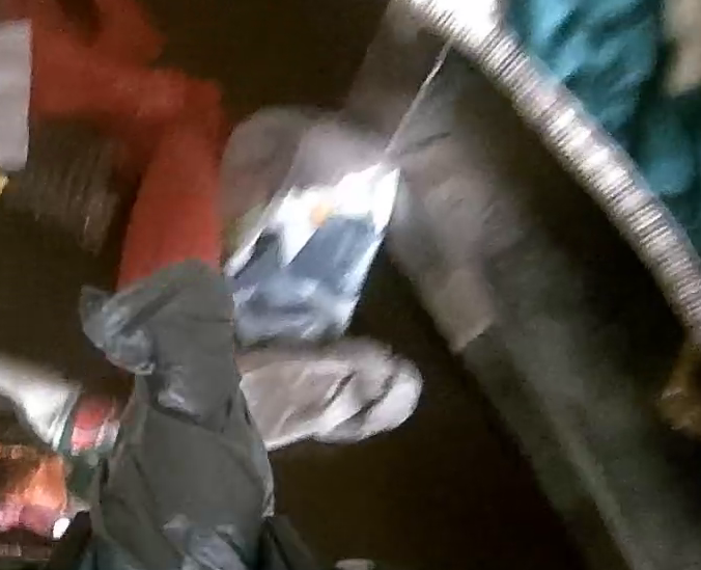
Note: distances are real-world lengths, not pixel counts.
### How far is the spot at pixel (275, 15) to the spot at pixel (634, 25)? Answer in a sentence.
The direct distance between the spot at pixel (275, 15) and the spot at pixel (634, 25) works out to 32.9 cm.

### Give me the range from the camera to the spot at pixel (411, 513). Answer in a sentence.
The spot at pixel (411, 513) sits 37.2 cm from the camera.

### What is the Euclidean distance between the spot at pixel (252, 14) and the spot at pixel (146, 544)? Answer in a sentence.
The Euclidean distance from the spot at pixel (252, 14) to the spot at pixel (146, 544) measures 42.1 cm.

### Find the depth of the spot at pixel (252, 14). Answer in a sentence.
The spot at pixel (252, 14) sits 47.7 cm from the camera.

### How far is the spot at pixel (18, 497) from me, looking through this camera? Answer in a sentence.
The distance from the camera to the spot at pixel (18, 497) is 28.3 cm.

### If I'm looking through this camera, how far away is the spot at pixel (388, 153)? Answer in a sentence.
The spot at pixel (388, 153) lies at roughly 31.6 cm from the camera.

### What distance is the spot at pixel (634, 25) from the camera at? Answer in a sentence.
The spot at pixel (634, 25) appears at a camera distance of 19.5 cm.

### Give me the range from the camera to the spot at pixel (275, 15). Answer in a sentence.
Measured from the camera, the spot at pixel (275, 15) is 48.1 cm away.

